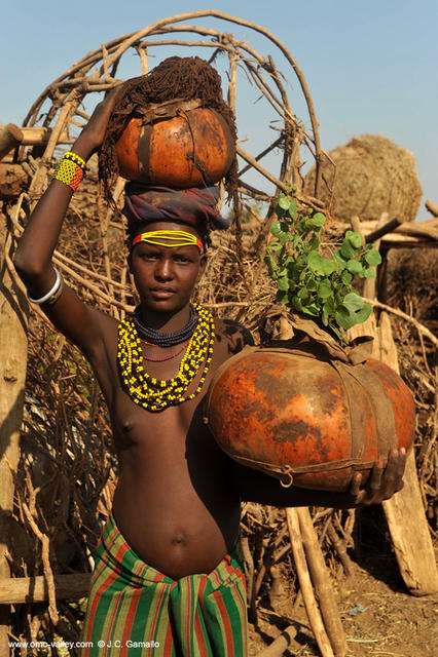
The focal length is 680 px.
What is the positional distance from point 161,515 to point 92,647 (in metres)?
0.49

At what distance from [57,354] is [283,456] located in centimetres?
216

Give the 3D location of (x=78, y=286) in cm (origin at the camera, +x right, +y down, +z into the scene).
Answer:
(-79, -24, 387)

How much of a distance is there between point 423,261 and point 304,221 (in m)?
6.17

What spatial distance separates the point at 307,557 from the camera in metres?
3.82

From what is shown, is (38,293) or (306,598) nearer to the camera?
(38,293)

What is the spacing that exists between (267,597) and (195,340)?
10.5 feet

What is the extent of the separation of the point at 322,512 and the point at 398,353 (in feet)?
5.90

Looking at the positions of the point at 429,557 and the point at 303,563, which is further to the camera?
the point at 429,557

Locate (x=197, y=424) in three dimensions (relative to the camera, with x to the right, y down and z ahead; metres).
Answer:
(-0.07, 0.32, 2.25)

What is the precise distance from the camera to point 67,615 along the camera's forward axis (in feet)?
11.2

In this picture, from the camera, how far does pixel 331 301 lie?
1.94m

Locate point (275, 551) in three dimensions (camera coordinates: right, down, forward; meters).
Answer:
(0.39, 1.55, 4.71)

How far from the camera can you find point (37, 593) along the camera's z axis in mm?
3021

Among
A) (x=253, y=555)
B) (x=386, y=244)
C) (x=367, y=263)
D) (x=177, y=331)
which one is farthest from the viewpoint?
(x=386, y=244)

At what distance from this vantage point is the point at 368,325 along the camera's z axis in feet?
18.3

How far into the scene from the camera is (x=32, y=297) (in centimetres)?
212

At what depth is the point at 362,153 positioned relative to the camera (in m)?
14.5

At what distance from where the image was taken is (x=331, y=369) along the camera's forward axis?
1.88 metres

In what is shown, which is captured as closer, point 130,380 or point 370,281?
point 130,380

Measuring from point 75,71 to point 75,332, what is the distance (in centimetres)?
166

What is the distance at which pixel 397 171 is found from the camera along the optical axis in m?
14.0

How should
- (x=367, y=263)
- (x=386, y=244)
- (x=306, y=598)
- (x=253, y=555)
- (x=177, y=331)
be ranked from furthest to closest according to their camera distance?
(x=386, y=244) → (x=253, y=555) → (x=306, y=598) → (x=177, y=331) → (x=367, y=263)
